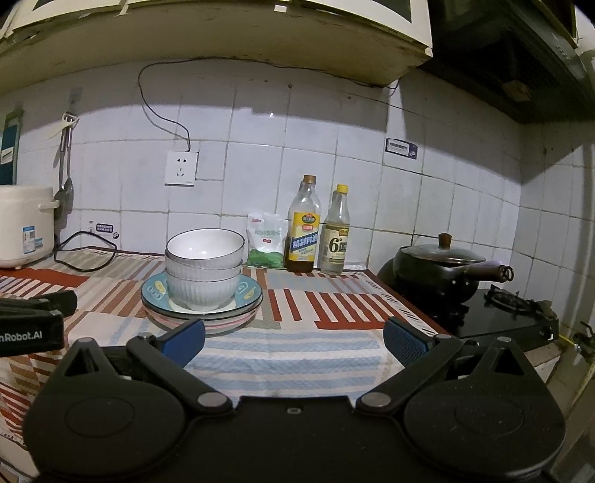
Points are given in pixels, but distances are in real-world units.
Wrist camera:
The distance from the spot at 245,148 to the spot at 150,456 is 0.749 m.
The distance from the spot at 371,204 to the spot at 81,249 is 0.898 m.
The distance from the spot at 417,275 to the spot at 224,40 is 0.758 m.
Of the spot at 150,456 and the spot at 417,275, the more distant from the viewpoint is the spot at 417,275.
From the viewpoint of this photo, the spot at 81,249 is 0.661 m away.
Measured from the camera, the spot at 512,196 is 0.899 m away.
